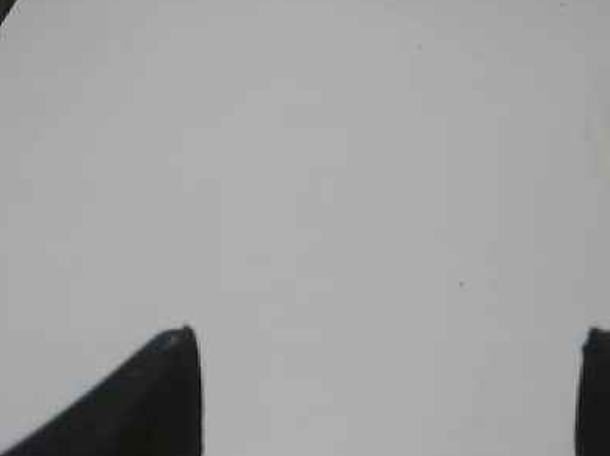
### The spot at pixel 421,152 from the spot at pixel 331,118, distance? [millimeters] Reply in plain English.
Measured in 3D, the distance from the spot at pixel 421,152 to the spot at pixel 331,118 is 66mm.

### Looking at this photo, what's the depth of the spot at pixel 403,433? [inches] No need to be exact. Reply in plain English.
Relative to the camera, the spot at pixel 403,433 sits at a depth of 14in.

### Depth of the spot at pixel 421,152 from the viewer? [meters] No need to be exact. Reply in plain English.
The distance between the lens and the spot at pixel 421,152 is 0.48m.

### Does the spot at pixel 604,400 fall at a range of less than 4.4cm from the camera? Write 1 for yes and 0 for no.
0

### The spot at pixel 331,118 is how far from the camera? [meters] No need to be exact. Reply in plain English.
The spot at pixel 331,118 lies at roughly 0.51m from the camera.

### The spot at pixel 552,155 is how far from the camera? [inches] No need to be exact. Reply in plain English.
In this image, the depth of the spot at pixel 552,155 is roughly 19in.

